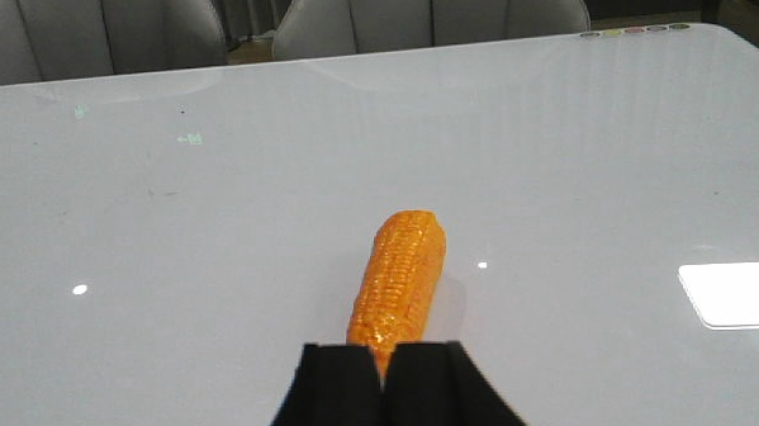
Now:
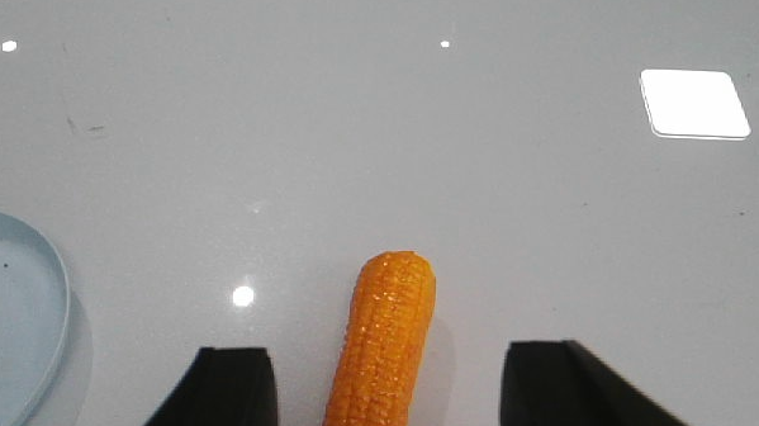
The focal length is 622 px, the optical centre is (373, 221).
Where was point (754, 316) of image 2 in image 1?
[731, 252]
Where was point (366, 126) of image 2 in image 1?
[386, 174]
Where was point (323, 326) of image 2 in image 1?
[350, 286]
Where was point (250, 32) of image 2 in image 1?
[293, 134]
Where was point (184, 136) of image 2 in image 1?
[239, 192]
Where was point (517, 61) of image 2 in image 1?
[509, 129]
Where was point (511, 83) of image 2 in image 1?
[505, 141]
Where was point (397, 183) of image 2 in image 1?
[412, 202]
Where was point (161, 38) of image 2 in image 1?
[224, 144]
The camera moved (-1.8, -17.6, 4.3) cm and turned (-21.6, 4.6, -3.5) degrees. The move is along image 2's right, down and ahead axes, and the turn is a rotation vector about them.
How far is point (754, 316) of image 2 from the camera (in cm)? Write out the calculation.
Same point in image 1: (731, 252)
Lens distortion: small
Without the rotation = (731, 252) rotated by (21.6, -4.6, 3.5) degrees = (686, 35)
Shift in y = 35 - 316 = -281 px
Pixels from centre = 35 - 221 = -186 px
Depth = (focal length * move down - pixels from centre * move ahead) / shift = (622 * (-17.6) - (-186) * 4.3) / (-281) = (-10947.2 - (-799.8)) / (-281) = -10147.4 / (-281) = 36.1 cm
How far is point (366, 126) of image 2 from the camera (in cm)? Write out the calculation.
Same point in image 1: (386, 174)
Lens distortion: small
Without the rotation = (386, 174) rotated by (21.6, -4.6, 3.5) degrees = (345, -82)
Shift in y = -82 - 126 = -208 px
Pixels from centre = -82 - 221 = -303 px
Depth = (focal length * move down - pixels from centre * move ahead) / shift = (622 * (-17.6) - (-303) * 4.3) / (-208) = (-10947.2 - (-1302.9)) / (-208) = -9644.3 / (-208) = 46.4 cm
